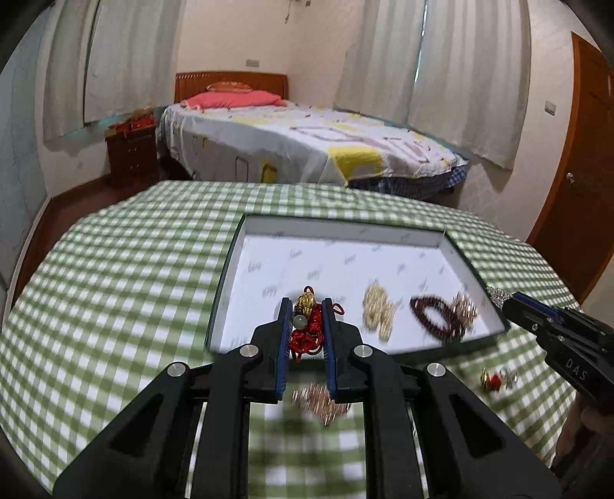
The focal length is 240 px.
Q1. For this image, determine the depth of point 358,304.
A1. 0.257m

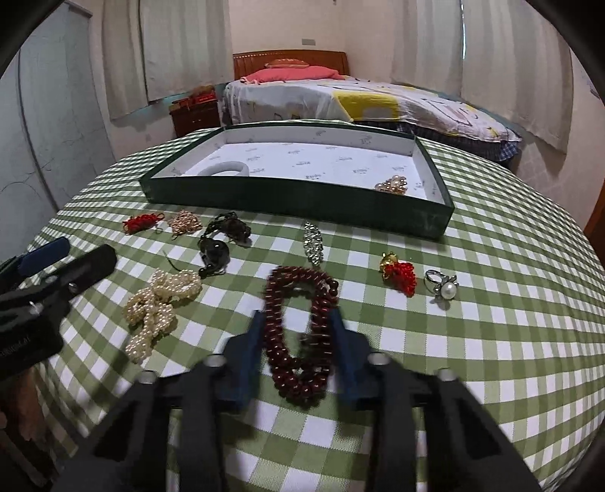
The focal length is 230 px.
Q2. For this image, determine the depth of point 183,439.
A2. 0.041m

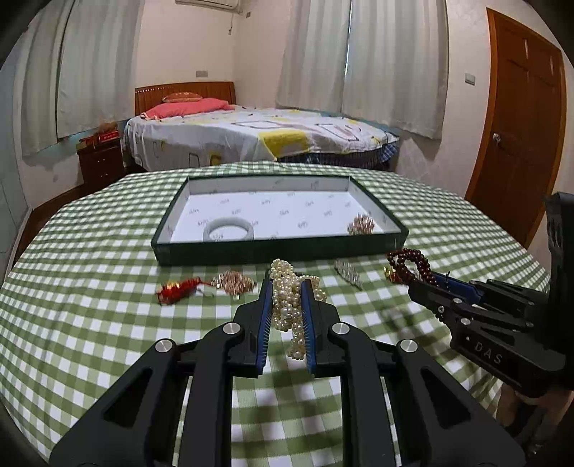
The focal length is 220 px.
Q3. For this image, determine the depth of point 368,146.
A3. 1.206m

